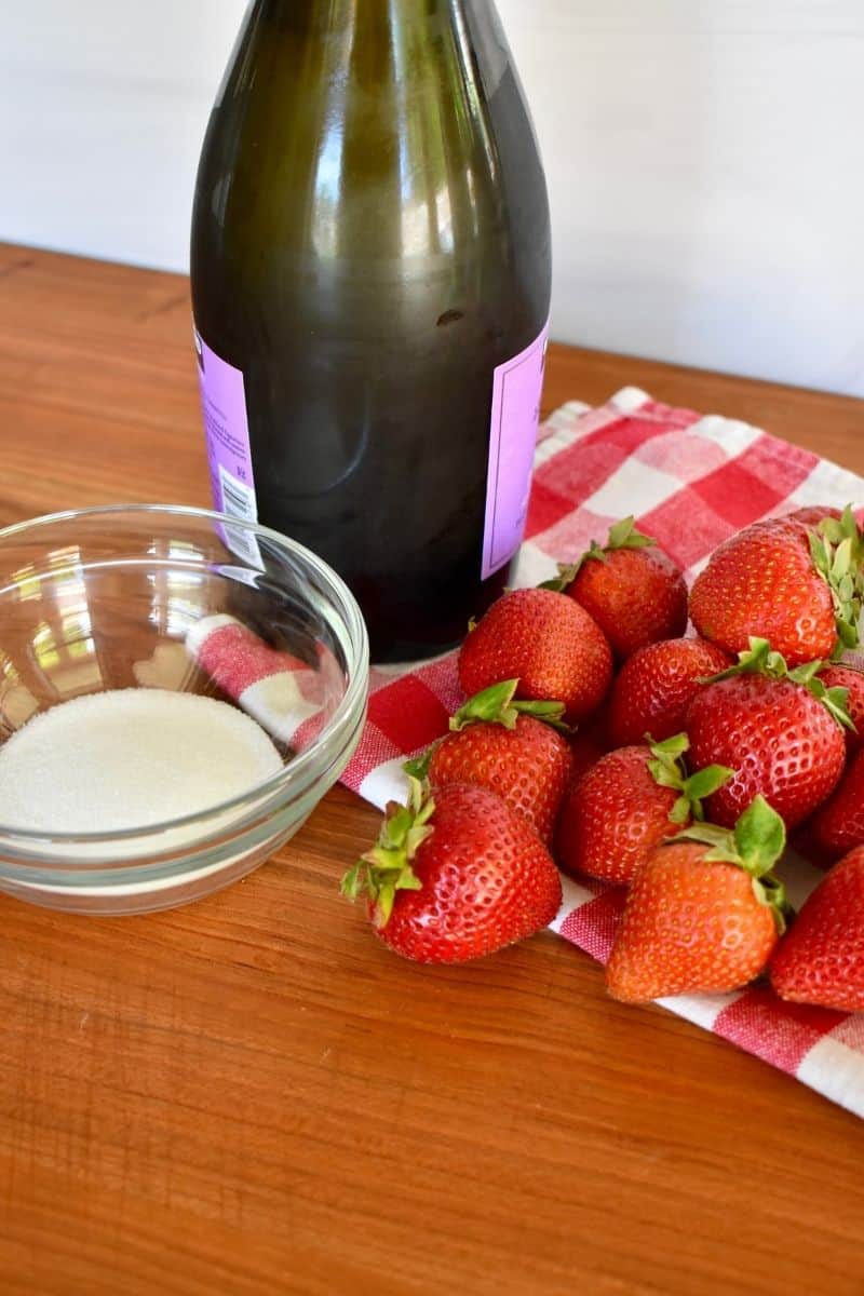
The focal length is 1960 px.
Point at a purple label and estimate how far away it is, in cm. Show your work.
Position in the image: (512, 451)
Endpoints: (491, 572), (543, 329)
Span in the image = sqrt((543 - 491)**2 + (572 - 329)**2) = 249 px
Real span ~ 6.0 cm
Distance from the camera = focal length * real span / span in the image = 1960 * 6.0 / 249 = 47.2 cm
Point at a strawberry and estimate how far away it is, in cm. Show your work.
Position in the image: (454, 875)
Endpoints: (348, 873), (559, 880)
Span in the image = sqrt((559 - 348)**2 + (880 - 873)**2) = 211 px
Real span ~ 4.4 cm
Distance from the camera = focal length * real span / span in the image = 1960 * 4.4 / 211 = 40.9 cm
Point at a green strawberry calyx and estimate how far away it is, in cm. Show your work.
Position in the image: (491, 714)
Endpoints: (403, 765), (563, 702)
Span in the image = sqrt((563 - 403)**2 + (765 - 702)**2) = 172 px
Real span ~ 3.8 cm
Distance from the camera = focal length * real span / span in the image = 1960 * 3.8 / 172 = 43.3 cm
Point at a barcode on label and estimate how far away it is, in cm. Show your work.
Position in the image: (241, 510)
Endpoints: (220, 464), (255, 565)
Span in the image = sqrt((255 - 220)**2 + (565 - 464)**2) = 107 px
Real span ~ 2.6 cm
Distance from the camera = focal length * real span / span in the image = 1960 * 2.6 / 107 = 47.6 cm
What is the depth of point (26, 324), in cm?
64.6
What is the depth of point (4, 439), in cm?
58.7
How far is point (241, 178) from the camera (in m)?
0.44
